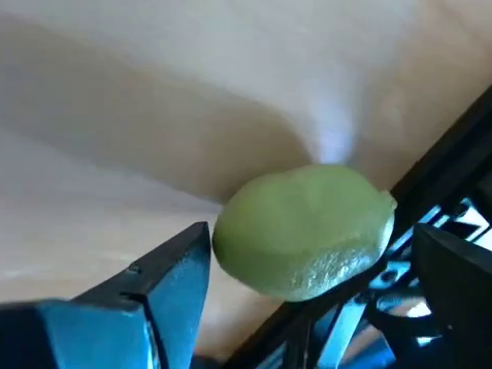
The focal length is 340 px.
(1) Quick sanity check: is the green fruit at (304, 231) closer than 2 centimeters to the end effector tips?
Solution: yes
